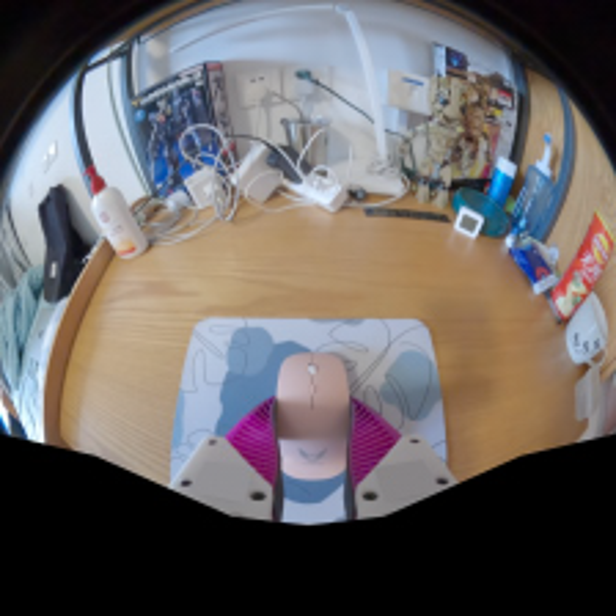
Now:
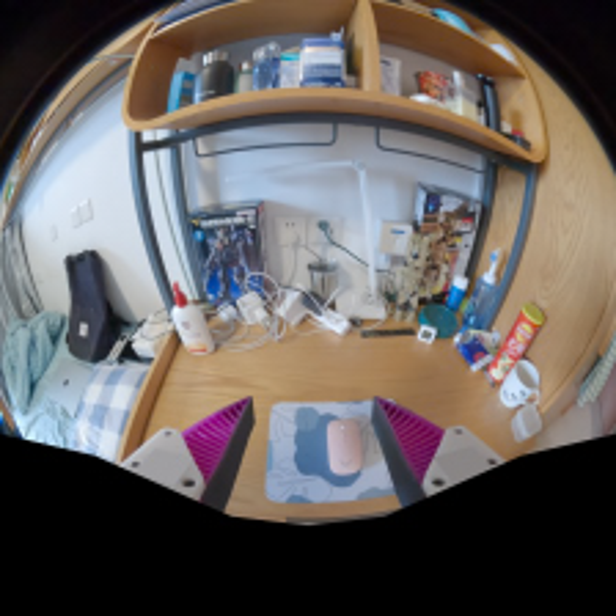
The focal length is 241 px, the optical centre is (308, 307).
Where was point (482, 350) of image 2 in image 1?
[544, 266]
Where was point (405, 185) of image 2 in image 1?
[416, 44]
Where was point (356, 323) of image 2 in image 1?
[356, 195]
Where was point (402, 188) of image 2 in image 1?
[413, 46]
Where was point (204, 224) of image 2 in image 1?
[144, 100]
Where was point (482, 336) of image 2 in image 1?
[539, 248]
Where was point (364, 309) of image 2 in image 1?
[370, 179]
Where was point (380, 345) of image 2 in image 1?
[397, 228]
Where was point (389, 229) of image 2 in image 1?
[400, 77]
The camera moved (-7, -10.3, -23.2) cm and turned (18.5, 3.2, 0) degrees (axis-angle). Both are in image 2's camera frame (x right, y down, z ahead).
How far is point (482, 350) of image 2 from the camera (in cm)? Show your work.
Same point in image 1: (544, 266)
Lens distortion: too large to triangulate
Depth ≈ 51.5 cm
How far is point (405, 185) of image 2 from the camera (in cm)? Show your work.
Same point in image 1: (416, 44)
Lens distortion: too large to triangulate
Depth ≈ 56.3 cm
